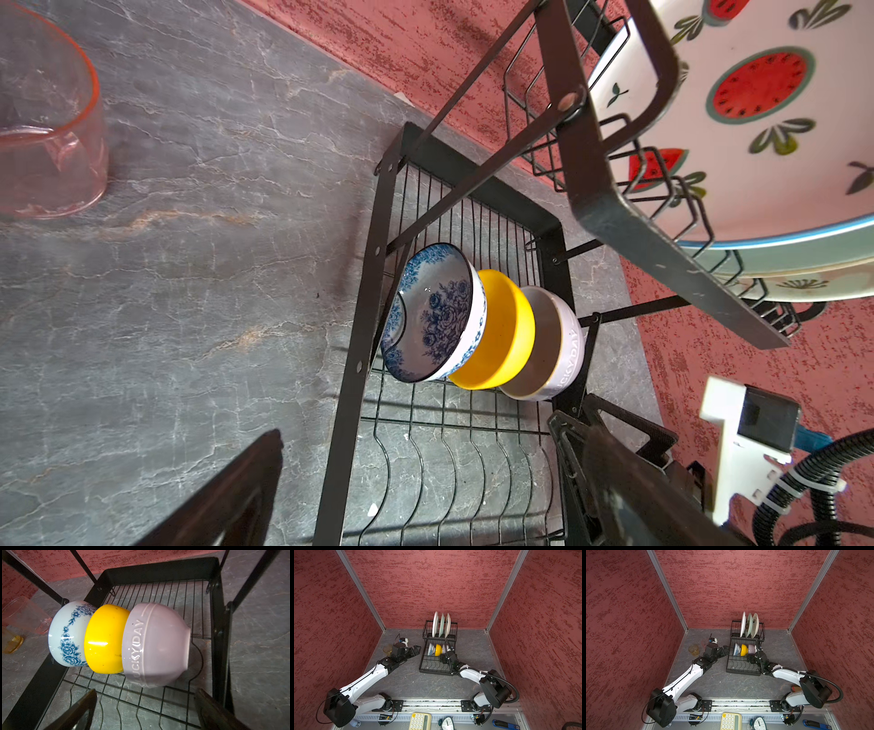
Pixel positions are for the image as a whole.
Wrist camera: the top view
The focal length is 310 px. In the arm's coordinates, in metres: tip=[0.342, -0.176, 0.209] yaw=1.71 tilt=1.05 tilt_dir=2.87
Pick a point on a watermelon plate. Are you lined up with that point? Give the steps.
Watermelon plate: pixel (757, 141)
Going straight down, the gripper lands at: (285, 440)
Gap right in the image ≈ 0.137 m
Gap up in the image ≈ 0.126 m
Image right, in the arm's axes = (cos(yaw), sin(yaw)) = (cos(1.71), sin(1.71)) = (-0.139, 0.990)
Image up, in the arm's axes = (-sin(yaw), cos(yaw)) = (-0.990, -0.139)
Move = gap right · image right + gap up · image up = 0.137 · (-0.139, 0.990) + 0.126 · (-0.990, -0.139) = (-0.144, 0.118) m
Goal = tip + move = (0.342, -0.176) + (-0.144, 0.118) = (0.198, -0.058) m
Length of the move = √((-0.144)² + 0.118²) = 0.186 m
Lined up (within 0.02 m)? 0.186 ≥ 0.02, so no
